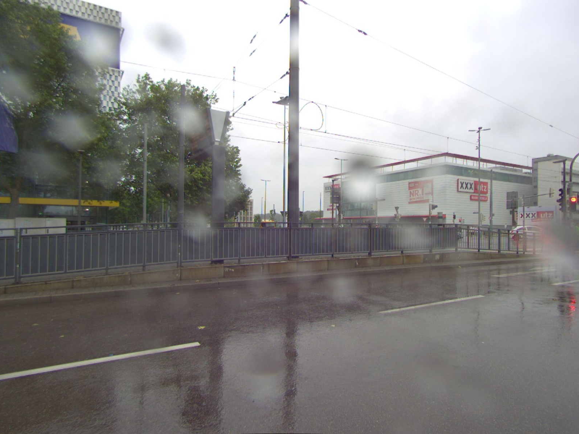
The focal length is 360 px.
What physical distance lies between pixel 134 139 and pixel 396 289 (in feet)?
118

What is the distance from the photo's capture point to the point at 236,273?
820cm

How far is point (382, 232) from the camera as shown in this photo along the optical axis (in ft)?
36.5

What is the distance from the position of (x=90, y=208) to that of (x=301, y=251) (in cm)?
5061

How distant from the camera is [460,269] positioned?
42.5 feet

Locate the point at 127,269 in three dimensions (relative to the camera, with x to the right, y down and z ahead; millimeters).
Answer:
(-3295, 1038, 7185)

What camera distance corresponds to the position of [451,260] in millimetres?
11900

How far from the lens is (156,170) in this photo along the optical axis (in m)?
35.4

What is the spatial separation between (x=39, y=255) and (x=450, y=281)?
1237 cm

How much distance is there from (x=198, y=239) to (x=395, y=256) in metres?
6.26

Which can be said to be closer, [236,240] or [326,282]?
[236,240]

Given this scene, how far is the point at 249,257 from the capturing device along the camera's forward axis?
8.68m

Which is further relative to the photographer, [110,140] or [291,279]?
[110,140]

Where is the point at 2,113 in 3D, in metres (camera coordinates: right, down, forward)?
(-22.37, -7.73, 27.46)

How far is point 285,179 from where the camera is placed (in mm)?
9657

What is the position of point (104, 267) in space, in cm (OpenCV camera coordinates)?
(-379, 99, 723)

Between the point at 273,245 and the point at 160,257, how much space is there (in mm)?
2784

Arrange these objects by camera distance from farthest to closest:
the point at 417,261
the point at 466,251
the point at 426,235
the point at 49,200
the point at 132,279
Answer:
1. the point at 49,200
2. the point at 466,251
3. the point at 426,235
4. the point at 417,261
5. the point at 132,279

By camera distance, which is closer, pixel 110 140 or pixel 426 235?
pixel 426 235

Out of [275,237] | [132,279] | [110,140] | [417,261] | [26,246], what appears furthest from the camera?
[110,140]

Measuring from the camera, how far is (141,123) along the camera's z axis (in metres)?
7.42

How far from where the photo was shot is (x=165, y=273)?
7.44m

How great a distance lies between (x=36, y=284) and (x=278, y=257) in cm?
507
